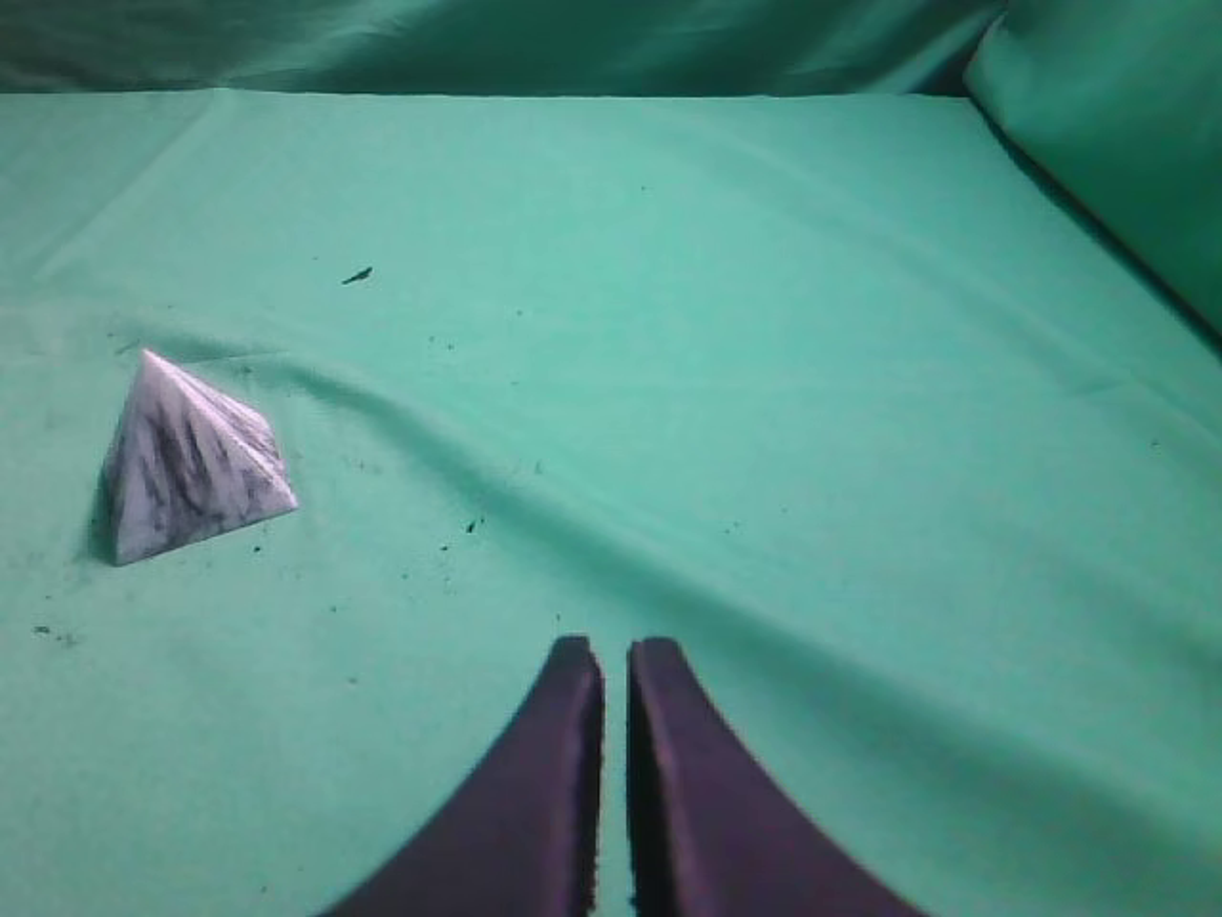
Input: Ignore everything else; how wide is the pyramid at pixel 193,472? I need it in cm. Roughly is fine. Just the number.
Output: 6
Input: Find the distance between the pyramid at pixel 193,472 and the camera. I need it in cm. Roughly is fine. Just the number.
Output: 31
